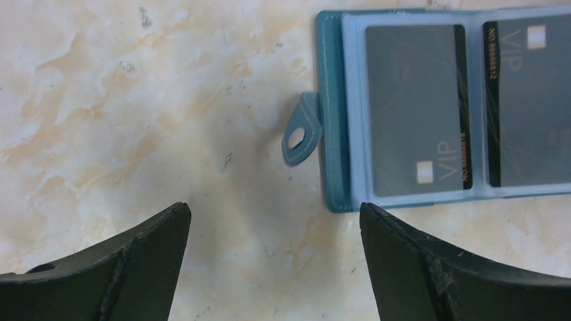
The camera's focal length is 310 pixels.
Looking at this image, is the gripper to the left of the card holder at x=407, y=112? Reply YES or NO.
YES

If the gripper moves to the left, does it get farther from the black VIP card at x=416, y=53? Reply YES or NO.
YES

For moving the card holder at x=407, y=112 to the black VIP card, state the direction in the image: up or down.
up

